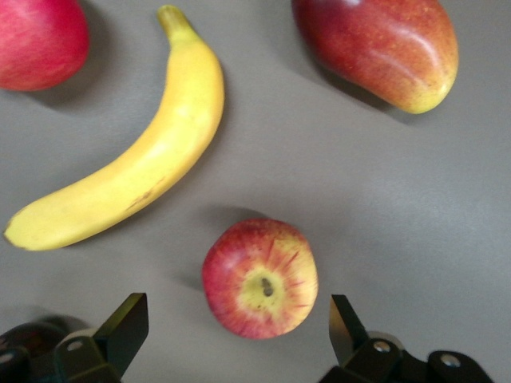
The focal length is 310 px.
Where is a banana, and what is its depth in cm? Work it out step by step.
Pixel: (82, 209)
Endpoints: (64, 245), (206, 44)
Size in the image = √((206 - 64)² + (245 - 44)²) = 246 px
True size ≈ 16.3 cm
Distance = focal length × true size / size in the image = 310 × 16.3 / 246 = 20.5 cm
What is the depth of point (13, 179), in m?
0.224
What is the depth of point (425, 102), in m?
0.193
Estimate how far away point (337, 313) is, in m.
0.136
